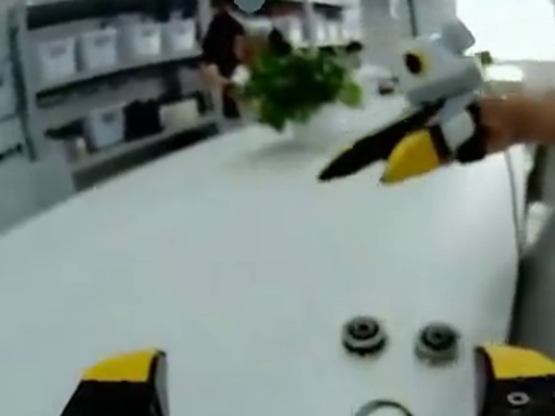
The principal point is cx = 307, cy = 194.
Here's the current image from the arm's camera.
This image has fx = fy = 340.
[request] Hey, could you tell me where the small metal wheel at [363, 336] sits relative to the gripper camera? Give me x, y, z in inches, with the axes defined as x right, y down, z forward.
[reply] (1.8, 5.1, 11.5)
[request] Report the vector from the camera to the green plant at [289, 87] as three numbers in inches, with axes x right, y down, z forward.
[reply] (-2.6, -11.4, 35.5)
